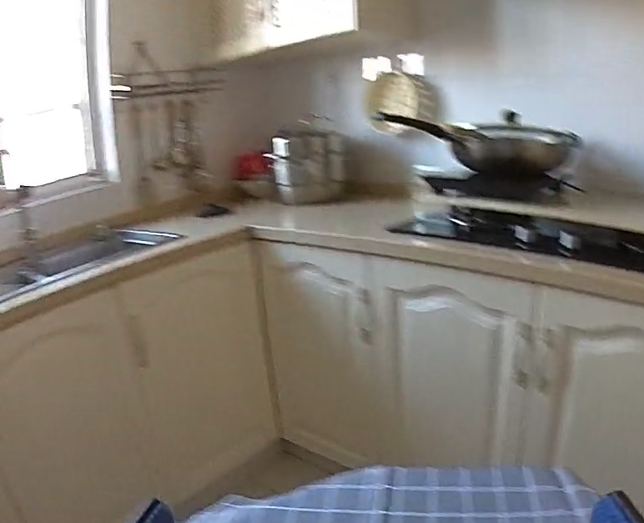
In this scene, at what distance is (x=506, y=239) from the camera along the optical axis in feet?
3.535

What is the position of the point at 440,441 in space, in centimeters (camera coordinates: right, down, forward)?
(29.0, 43.9, 118.1)

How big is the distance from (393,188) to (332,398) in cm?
77.7

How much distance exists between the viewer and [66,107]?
164.0 cm

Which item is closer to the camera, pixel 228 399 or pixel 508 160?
pixel 508 160

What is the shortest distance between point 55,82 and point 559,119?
165.5 centimetres

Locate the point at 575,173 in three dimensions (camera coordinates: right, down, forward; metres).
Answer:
(0.712, -0.277, 1.339)

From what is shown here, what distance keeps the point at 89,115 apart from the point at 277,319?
3.420ft

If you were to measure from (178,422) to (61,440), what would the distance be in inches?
13.88

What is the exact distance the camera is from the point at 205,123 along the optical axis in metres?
1.918

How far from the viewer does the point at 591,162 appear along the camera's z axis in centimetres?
129.7

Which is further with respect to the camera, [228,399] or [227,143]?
[227,143]

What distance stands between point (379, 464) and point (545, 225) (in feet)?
2.609

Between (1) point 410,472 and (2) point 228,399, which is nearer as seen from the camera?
(1) point 410,472

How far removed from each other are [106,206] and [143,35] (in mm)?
638

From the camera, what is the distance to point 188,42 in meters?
1.810

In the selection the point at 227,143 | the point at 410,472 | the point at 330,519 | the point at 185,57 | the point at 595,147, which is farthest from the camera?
the point at 227,143

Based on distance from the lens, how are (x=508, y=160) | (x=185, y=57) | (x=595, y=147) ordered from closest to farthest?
(x=508, y=160), (x=595, y=147), (x=185, y=57)

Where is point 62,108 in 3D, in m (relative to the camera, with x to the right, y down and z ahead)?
(-0.934, -0.582, 1.631)

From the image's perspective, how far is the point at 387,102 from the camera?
1.682 m

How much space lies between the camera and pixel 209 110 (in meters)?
1.923

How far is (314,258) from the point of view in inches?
51.73

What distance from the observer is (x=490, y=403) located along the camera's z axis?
3.461 feet
